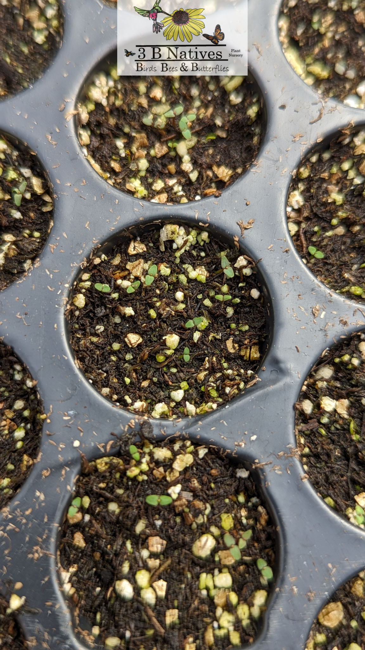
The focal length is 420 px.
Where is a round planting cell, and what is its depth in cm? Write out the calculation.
Position in the image: (168, 322)
Edge pixels: (67, 310), (265, 330)
Size in the image = √((265 − 67)² + (330 − 310)²) = 199 px
Real size ≈ 4.6 cm
Depth = focal length × real size ÷ size in the image = 420 × 4.6 ÷ 199 = 9.7 cm
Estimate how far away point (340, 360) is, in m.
0.098
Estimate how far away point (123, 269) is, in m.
0.098
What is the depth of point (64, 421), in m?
0.091
